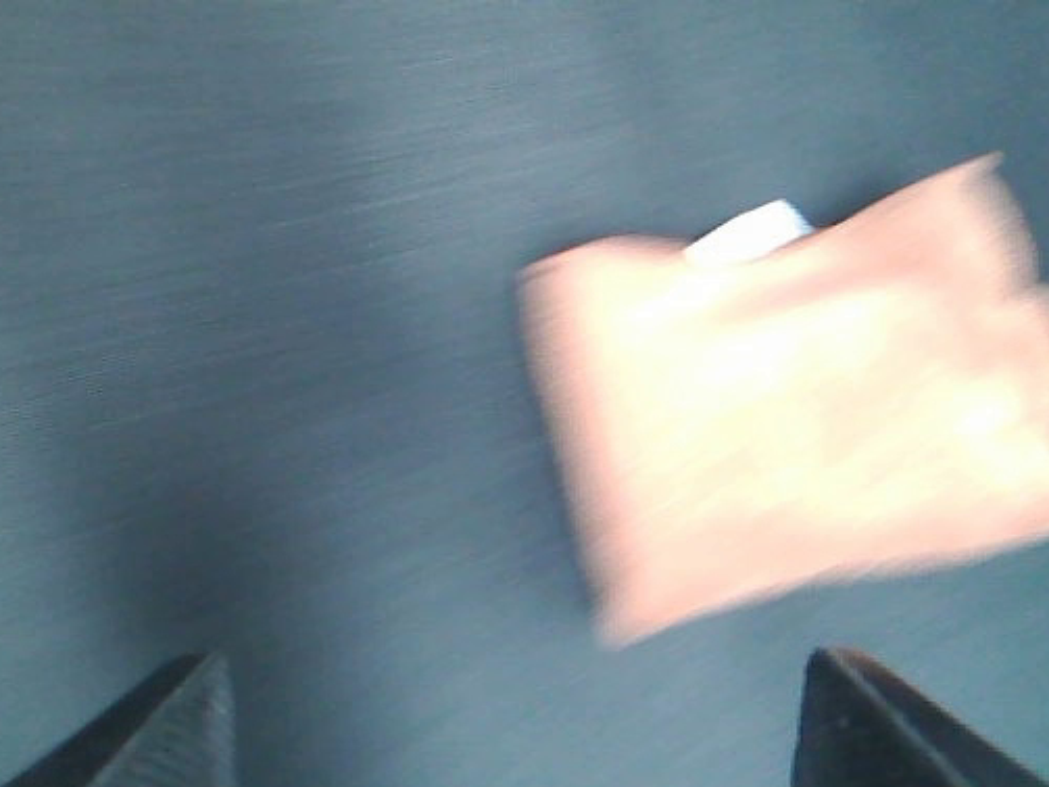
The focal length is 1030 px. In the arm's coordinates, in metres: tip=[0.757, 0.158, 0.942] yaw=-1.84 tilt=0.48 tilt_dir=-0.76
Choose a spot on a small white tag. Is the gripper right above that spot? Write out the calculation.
Small white tag: at (753, 234)
Going straight down, the gripper lands at: (341, 594)
Error right in the image ~ 0.140 m
Error up in the image ~ 0.125 m
Image right, in the arm's axes = (cos(yaw), sin(yaw)) = (cos(-1.84), sin(-1.84)) = (-0.266, -0.964)
Image up, in the arm's axes = (-sin(yaw), cos(yaw)) = (0.964, -0.266)
Move = error right * image right + error up * image up = 0.140 * (-0.266, -0.964) + 0.125 * (0.964, -0.266) = (0.083, -0.168) m
Target = tip + move = (0.757, 0.158) + (0.083, -0.168) = (0.840, -0.010) m
Length of the move = sqrt(0.083**2 + (-0.168)**2) = 0.187 m
Lined up (within 0.02 m)? 0.187 >= 0.02, so no
